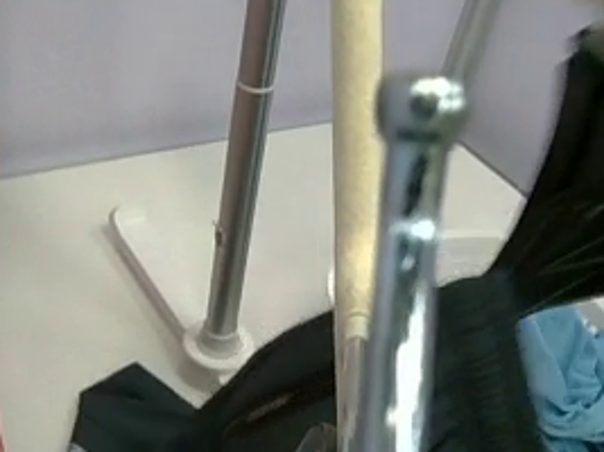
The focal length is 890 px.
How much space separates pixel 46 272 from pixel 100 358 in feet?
0.358

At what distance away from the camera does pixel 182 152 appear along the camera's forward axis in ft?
3.105

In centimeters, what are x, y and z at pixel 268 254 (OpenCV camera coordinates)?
(-3.1, 2.8, 83.8)

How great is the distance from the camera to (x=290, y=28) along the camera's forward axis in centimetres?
99.0

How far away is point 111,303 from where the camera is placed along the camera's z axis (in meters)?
0.740

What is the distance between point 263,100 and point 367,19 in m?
0.385

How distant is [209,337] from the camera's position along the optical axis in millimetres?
672

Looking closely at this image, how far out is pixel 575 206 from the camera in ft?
1.186

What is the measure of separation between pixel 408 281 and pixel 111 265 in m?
0.723

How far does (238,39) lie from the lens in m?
0.956

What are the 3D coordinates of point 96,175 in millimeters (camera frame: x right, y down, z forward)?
(-197, -47, 885)

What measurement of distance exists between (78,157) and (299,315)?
30.2 centimetres

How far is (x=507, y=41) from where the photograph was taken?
1.117 metres

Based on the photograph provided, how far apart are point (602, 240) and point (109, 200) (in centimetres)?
58.0

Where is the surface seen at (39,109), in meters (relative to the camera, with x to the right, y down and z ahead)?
(-0.243, -0.106, 0.866)

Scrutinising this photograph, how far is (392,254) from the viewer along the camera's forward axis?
0.079 metres

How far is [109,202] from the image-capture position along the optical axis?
85.2 centimetres
